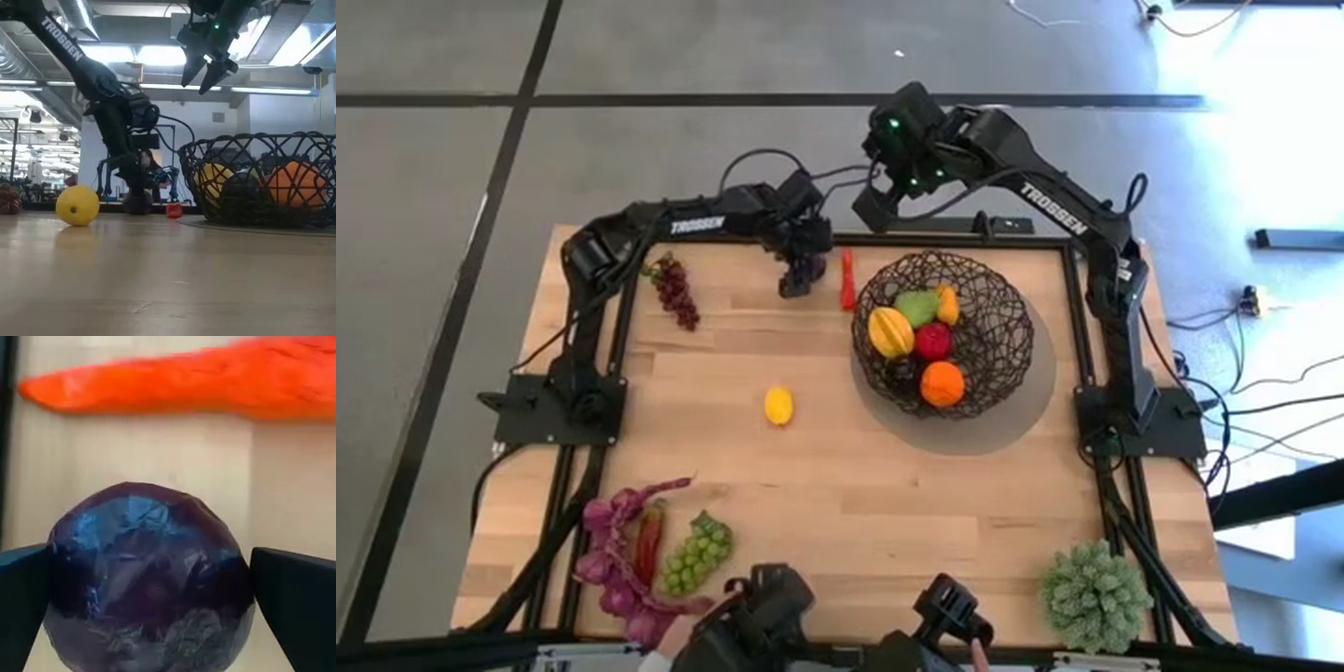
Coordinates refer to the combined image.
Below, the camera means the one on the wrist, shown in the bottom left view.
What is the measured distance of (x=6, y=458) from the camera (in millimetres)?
135

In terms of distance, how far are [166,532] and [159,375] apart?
0.217ft

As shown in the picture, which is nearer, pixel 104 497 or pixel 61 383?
pixel 104 497

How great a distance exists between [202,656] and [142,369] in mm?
96

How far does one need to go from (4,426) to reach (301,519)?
0.383 feet

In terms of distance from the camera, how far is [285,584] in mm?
93

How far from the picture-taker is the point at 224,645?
0.099 meters

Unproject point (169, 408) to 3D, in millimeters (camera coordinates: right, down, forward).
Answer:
(0, -36, 137)

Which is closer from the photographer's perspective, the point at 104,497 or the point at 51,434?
the point at 104,497

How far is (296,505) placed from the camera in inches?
5.49

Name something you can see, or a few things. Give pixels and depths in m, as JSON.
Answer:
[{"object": "dark purple ball", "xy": [148, 590], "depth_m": 0.087}]

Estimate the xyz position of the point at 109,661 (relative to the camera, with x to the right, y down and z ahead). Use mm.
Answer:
(-14, 38, 88)

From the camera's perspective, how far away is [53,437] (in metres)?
0.136

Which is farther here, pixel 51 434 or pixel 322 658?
pixel 51 434

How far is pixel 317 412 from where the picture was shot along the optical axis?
0.446ft

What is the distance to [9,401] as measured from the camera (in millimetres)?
135

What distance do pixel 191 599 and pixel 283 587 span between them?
23mm

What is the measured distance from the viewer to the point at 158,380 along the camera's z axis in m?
0.131
